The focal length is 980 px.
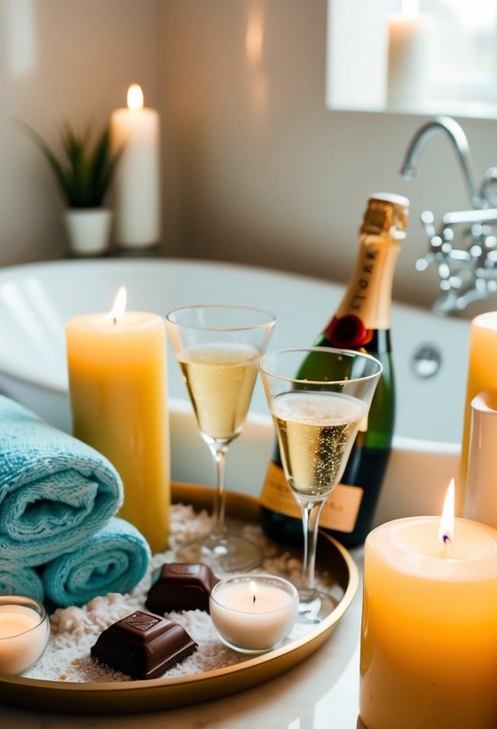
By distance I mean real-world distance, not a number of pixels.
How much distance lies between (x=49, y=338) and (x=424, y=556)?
130cm

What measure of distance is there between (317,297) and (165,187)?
685mm

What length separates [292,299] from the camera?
182 centimetres

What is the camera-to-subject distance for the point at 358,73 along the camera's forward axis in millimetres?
1854

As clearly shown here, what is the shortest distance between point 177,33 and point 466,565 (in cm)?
183

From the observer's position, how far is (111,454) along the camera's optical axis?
86 cm

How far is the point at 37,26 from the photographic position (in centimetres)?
204

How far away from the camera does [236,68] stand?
2045 mm

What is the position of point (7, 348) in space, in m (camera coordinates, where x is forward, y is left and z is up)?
(1.63, 0.40, 0.03)

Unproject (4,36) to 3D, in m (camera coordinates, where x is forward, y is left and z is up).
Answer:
(2.00, 0.49, 0.65)

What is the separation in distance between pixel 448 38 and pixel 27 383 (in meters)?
1.26

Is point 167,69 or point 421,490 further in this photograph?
point 167,69

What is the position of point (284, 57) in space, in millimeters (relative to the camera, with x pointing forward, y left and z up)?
(1910, -70, 596)

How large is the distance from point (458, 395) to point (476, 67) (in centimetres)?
73

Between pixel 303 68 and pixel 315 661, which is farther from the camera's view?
pixel 303 68

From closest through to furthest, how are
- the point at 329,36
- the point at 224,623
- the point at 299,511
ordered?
the point at 224,623 → the point at 299,511 → the point at 329,36

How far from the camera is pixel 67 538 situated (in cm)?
74

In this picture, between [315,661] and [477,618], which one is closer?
[477,618]

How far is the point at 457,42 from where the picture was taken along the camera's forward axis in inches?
76.6

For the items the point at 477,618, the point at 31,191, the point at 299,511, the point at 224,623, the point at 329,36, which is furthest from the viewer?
the point at 31,191

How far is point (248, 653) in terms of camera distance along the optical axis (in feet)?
2.29

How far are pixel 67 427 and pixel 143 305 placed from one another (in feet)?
2.90

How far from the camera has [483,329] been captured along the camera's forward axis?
703mm
